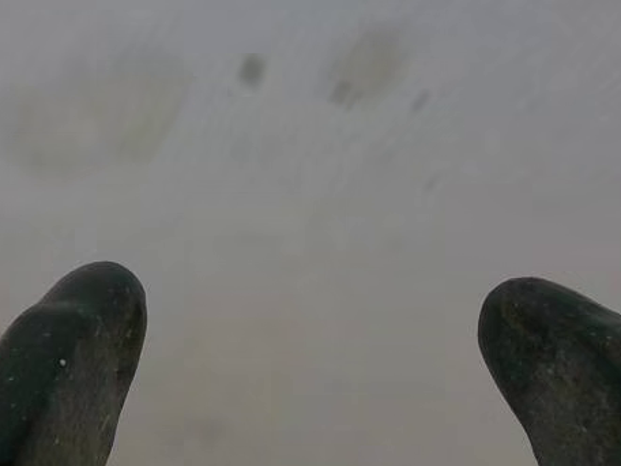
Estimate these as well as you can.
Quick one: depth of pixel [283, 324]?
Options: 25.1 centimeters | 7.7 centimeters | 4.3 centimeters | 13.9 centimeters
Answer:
25.1 centimeters
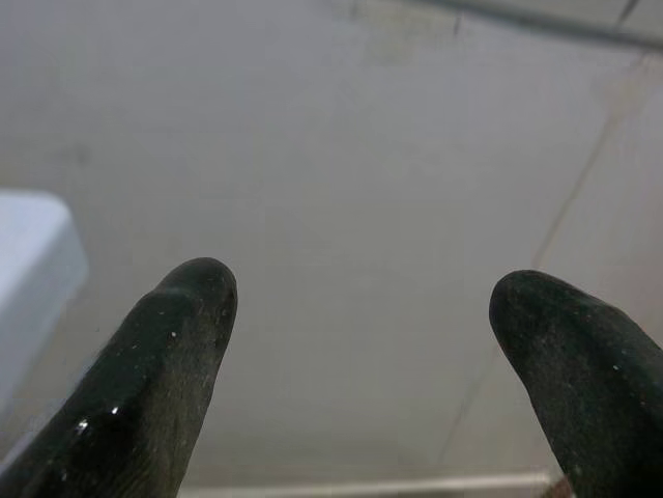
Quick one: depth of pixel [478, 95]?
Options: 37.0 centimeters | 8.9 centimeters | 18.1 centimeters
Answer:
37.0 centimeters
